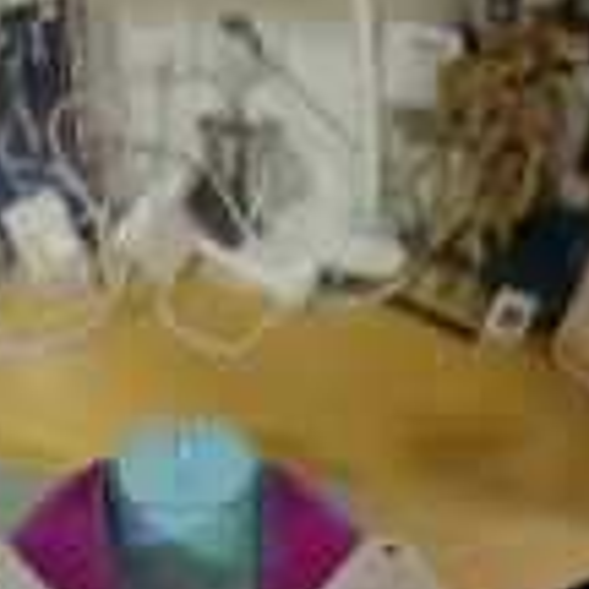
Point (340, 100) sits 623 millimeters from the camera.
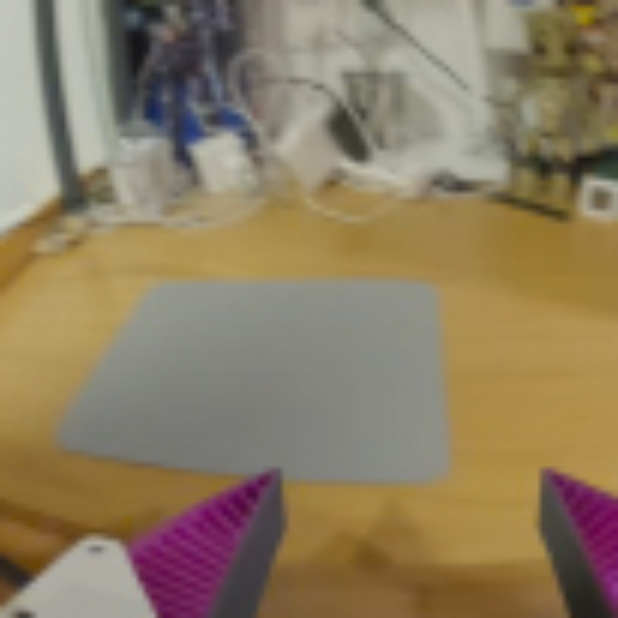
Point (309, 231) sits 543 millimeters from the camera.
